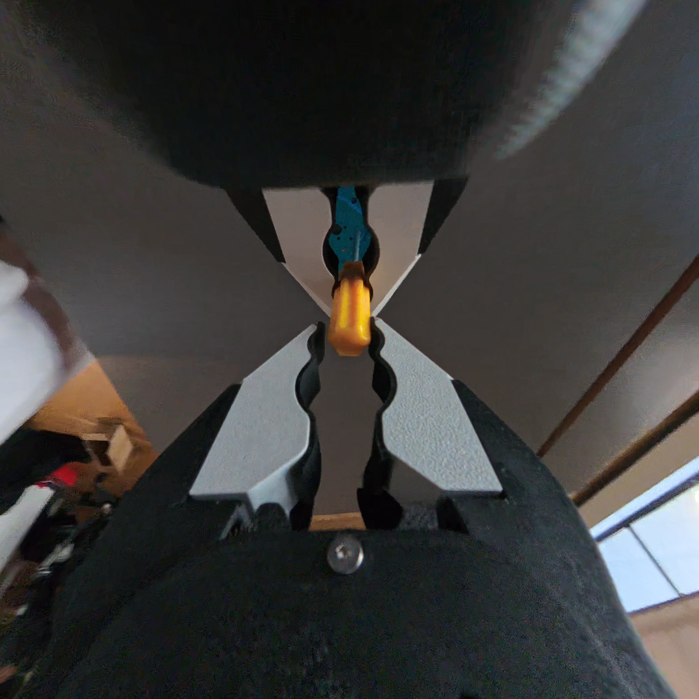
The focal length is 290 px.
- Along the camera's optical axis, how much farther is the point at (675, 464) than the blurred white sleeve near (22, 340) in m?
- ~2.452m
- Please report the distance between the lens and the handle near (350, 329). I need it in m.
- ~0.116m
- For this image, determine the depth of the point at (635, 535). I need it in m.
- ~3.372m
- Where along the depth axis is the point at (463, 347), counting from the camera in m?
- ~0.326m
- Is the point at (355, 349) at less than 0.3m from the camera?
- yes
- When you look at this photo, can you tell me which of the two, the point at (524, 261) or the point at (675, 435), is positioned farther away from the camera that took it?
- the point at (675, 435)
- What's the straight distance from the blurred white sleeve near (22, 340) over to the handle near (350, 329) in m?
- ~0.316m
